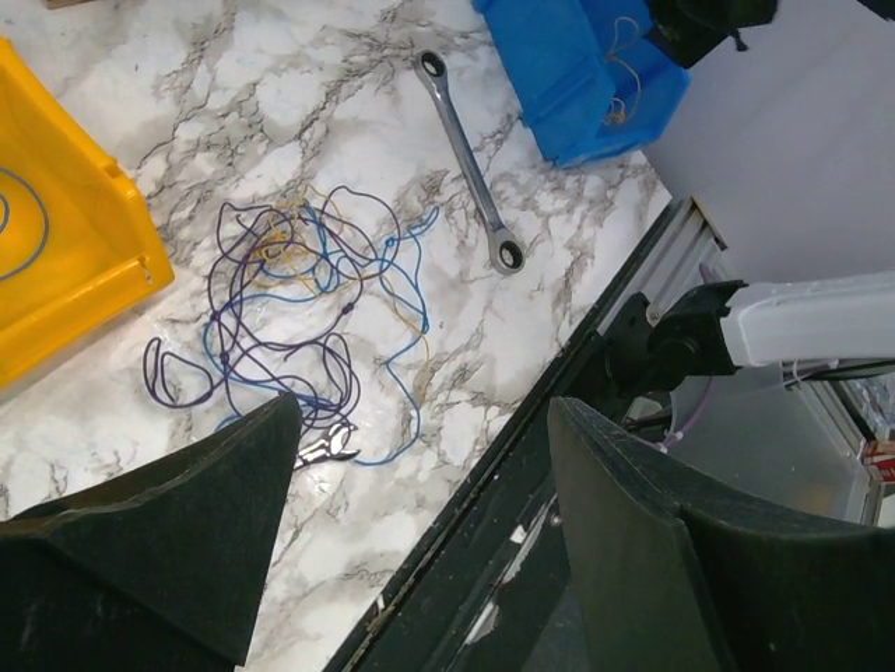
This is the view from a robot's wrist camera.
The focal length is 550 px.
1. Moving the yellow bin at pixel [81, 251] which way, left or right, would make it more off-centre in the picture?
Left
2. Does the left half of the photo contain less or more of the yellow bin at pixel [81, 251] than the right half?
More
